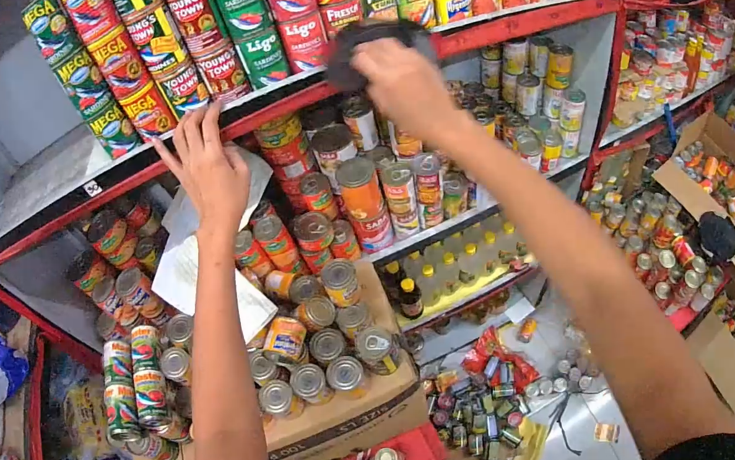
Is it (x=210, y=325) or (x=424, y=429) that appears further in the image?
(x=424, y=429)

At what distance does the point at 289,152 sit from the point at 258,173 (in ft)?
0.212

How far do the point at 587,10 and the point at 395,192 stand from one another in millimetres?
461

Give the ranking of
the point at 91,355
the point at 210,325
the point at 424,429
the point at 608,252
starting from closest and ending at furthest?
the point at 608,252, the point at 210,325, the point at 91,355, the point at 424,429

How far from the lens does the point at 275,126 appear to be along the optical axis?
598 millimetres

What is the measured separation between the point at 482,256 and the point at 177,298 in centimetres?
79.5

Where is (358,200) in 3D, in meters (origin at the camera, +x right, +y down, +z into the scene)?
(-0.016, -0.048, 0.627)

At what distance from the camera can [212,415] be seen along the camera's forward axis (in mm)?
295

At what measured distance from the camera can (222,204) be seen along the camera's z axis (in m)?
0.385

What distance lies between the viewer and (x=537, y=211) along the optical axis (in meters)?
0.338

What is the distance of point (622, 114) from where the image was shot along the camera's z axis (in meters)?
0.797

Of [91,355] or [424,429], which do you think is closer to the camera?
[91,355]

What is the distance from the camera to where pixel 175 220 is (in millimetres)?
631

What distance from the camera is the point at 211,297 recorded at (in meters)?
0.359

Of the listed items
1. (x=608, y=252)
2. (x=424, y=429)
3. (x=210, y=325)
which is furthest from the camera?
(x=424, y=429)

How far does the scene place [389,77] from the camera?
365 millimetres

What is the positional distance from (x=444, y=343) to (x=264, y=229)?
101.8cm

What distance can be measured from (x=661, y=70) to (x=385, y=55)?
2.885ft

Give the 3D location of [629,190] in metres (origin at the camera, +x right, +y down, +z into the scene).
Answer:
(0.913, -0.123, 1.090)

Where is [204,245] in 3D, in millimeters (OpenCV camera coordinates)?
(-176, 18, 387)

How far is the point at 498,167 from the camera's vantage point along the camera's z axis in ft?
1.165

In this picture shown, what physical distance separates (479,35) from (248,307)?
1.637ft

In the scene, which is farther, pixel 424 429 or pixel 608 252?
pixel 424 429
